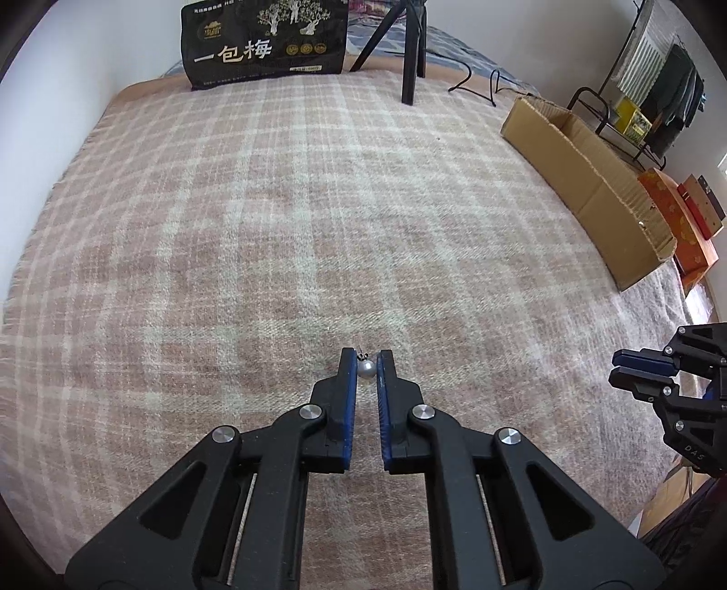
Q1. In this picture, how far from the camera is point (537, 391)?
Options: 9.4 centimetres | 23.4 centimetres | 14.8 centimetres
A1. 14.8 centimetres

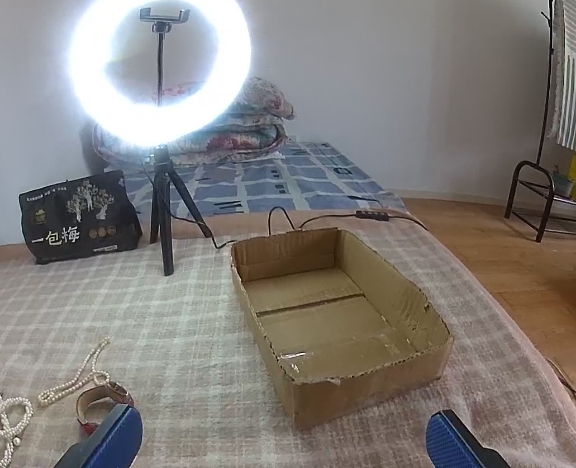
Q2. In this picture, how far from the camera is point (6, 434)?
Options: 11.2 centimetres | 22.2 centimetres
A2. 22.2 centimetres

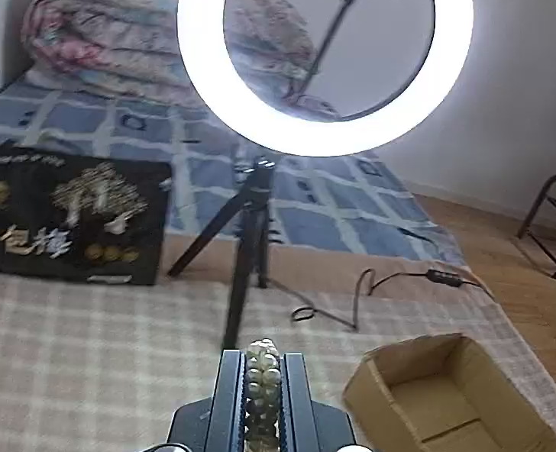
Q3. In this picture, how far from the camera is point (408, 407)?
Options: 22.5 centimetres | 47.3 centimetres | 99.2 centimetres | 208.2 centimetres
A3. 47.3 centimetres

